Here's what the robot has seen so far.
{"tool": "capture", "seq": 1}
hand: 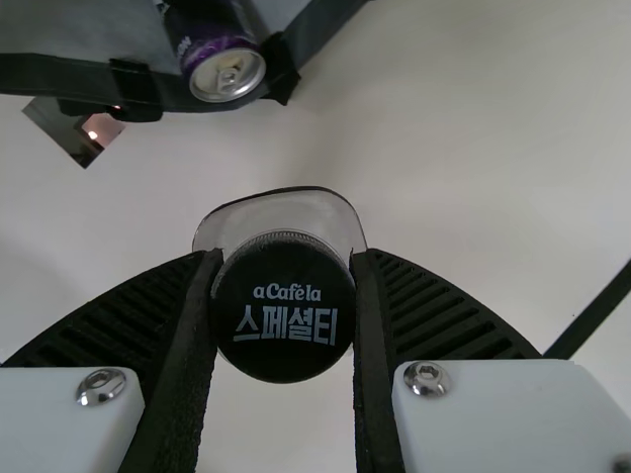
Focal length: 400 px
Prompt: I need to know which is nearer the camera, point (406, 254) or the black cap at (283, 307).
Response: black cap at (283, 307)

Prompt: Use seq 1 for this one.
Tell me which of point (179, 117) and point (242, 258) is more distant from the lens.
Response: point (179, 117)

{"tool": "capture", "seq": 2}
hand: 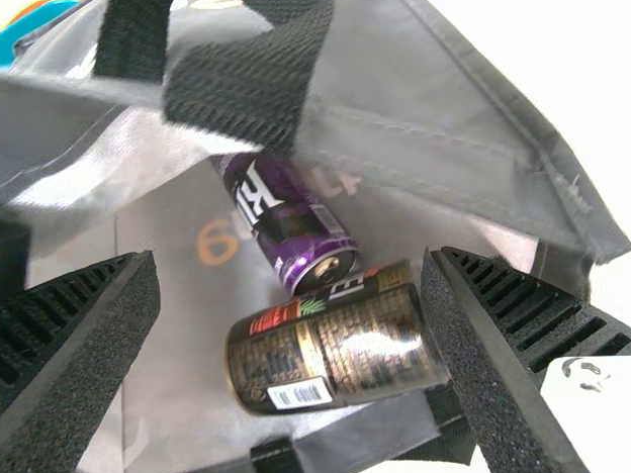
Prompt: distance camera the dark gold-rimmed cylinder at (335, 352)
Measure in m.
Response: 0.196

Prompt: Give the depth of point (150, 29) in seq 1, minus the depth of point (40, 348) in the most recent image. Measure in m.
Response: 0.196

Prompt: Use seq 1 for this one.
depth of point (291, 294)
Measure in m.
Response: 0.097

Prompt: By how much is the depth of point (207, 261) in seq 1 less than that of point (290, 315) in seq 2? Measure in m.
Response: 0.103

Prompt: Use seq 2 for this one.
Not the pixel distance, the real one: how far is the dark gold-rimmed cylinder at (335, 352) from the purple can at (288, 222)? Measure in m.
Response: 0.093

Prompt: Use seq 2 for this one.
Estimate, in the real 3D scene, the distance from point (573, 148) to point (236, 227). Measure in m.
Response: 0.258

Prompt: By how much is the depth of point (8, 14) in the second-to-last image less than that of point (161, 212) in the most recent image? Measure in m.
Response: 0.134

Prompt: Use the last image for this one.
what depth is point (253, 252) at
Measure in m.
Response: 0.311

